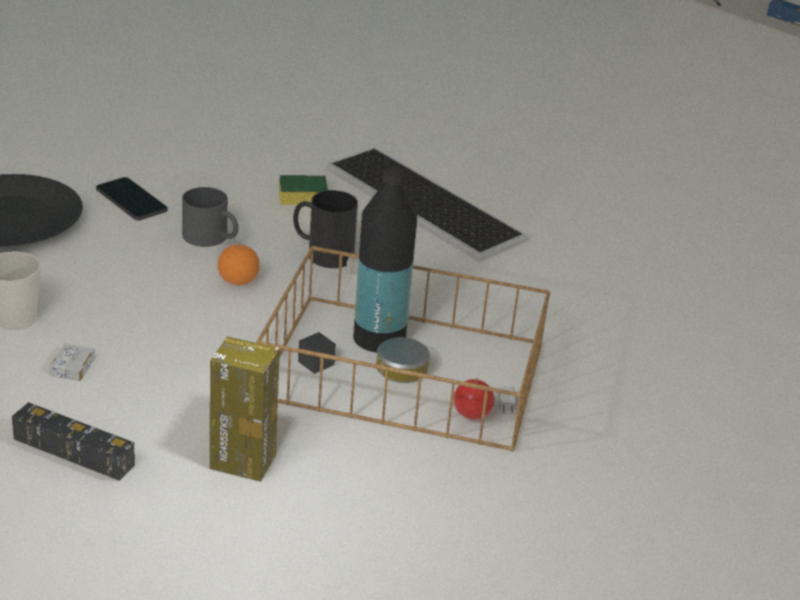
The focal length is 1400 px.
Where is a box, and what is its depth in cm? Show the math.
Location: (72, 362)
Edges: (54, 359), (90, 365)
Size in the image = sqrt((90 - 54)**2 + (365 - 359)**2) = 36 px
True size ~ 5.5 cm
Distance = focal length * true size / size in the image = 1400 * 5.5 / 36 = 213.9 cm
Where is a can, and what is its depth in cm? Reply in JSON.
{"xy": [403, 358], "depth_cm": 221.6}
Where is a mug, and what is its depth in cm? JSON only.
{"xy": [330, 226], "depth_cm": 244.4}
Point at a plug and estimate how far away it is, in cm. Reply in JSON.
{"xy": [507, 400], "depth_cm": 217.3}
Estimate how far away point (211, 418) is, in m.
1.96
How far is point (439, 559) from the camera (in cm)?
189.0
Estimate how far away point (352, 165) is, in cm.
278.9
